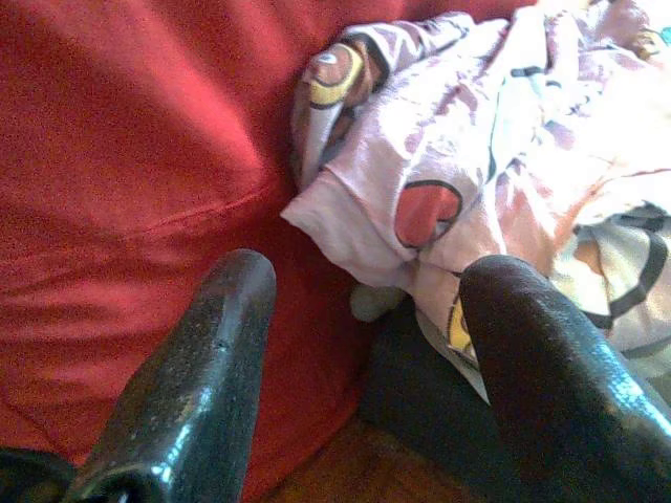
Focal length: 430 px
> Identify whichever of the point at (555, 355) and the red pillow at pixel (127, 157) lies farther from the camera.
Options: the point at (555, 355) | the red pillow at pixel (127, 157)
the red pillow at pixel (127, 157)
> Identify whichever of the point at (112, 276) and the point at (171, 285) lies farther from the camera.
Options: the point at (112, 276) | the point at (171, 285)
the point at (171, 285)
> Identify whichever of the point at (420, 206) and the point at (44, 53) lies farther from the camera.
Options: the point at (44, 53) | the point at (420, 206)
the point at (420, 206)
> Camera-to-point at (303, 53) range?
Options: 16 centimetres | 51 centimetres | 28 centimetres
28 centimetres
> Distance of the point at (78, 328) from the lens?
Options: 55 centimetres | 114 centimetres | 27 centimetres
27 centimetres
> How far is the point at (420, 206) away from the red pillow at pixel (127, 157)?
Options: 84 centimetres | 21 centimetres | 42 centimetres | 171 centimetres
21 centimetres
